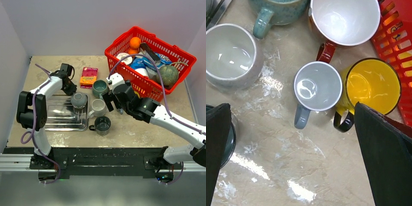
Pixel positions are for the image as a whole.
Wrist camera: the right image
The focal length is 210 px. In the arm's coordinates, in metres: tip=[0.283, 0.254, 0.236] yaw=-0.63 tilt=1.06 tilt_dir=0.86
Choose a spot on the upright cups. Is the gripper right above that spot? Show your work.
Upright cups: pixel (318, 87)
Spot straight below the gripper: (275, 115)
Gap right in the image: about 0.069 m
Gap up in the image: about 0.046 m
Image right, in the arm's axes = (cos(yaw), sin(yaw)) = (cos(-0.63), sin(-0.63)) = (0.808, -0.589)
Image up, in the arm's axes = (-sin(yaw), cos(yaw)) = (0.589, 0.808)
Move = gap right * image right + gap up * image up = 0.069 * (0.808, -0.589) + 0.046 * (0.589, 0.808) = (0.083, -0.003) m
New position = tip + move = (0.283, 0.254) + (0.083, -0.003) = (0.366, 0.251) m
Length of the move = sqrt(0.083^2 + (-0.003)^2) = 0.083 m
Lined up (within 0.02 m)? 0.083 >= 0.02, so no
